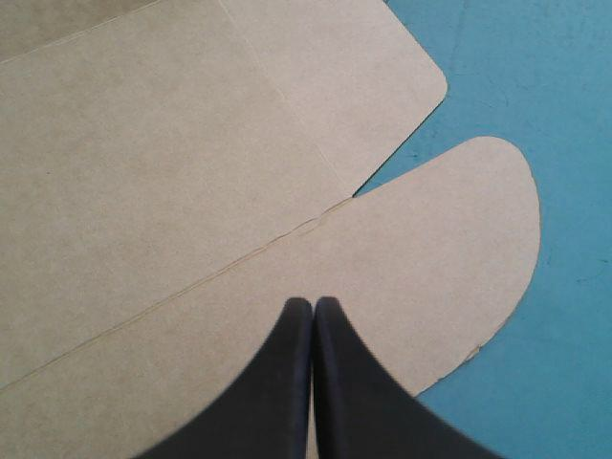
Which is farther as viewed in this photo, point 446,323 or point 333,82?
point 333,82

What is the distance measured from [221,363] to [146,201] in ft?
0.319

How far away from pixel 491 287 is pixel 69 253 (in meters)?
0.216

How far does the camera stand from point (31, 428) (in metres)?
0.207

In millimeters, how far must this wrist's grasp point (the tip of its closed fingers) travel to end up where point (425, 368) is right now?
122

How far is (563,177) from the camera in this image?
0.885ft

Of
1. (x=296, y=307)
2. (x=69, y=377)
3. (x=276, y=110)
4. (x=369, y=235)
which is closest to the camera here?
(x=296, y=307)

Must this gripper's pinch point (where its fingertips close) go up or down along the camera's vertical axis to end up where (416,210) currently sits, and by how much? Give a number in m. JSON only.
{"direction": "up", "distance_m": 0.030}

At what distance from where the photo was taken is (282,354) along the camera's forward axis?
8.9 centimetres

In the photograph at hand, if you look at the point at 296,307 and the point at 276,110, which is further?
the point at 276,110

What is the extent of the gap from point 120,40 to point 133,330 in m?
0.193

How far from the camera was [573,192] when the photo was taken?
26.5 centimetres

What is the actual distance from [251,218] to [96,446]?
0.410ft

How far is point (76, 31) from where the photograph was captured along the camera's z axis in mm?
317

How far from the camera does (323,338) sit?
9.6cm

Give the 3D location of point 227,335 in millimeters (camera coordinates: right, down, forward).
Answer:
(-37, 61, 227)

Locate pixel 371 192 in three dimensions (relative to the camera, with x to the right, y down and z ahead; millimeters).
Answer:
(37, -8, 264)

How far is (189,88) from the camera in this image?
295mm

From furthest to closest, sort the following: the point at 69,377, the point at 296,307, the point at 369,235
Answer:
the point at 369,235, the point at 69,377, the point at 296,307

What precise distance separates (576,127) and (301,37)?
0.180 meters

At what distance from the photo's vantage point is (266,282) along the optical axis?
239 millimetres

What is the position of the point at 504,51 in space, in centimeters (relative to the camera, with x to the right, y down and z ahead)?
(13.2, -10.3, 31.4)

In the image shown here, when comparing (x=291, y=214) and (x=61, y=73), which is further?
(x=61, y=73)

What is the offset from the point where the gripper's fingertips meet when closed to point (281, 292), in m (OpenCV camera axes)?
(-0.013, 0.010, 0.114)

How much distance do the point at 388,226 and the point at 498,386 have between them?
9.2cm

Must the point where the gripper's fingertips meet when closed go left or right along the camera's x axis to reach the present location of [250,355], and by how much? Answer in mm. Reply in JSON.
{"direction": "left", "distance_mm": 27}

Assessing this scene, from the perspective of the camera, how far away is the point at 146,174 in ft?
0.873
